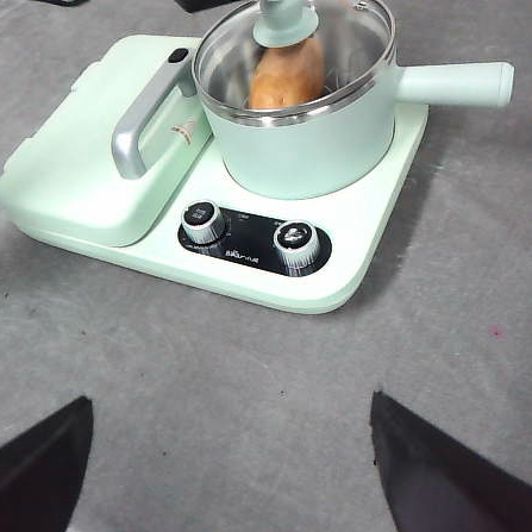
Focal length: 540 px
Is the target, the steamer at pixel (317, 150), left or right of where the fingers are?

right

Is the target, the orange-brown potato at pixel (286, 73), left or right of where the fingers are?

right

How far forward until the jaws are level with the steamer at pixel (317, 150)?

~30.8 centimeters

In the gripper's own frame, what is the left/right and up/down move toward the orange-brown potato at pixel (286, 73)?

4.2 centimeters right, then 7.4 centimeters up

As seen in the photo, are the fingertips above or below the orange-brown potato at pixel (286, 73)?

below

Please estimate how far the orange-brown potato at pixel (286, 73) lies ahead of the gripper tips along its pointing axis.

~33.9 centimeters

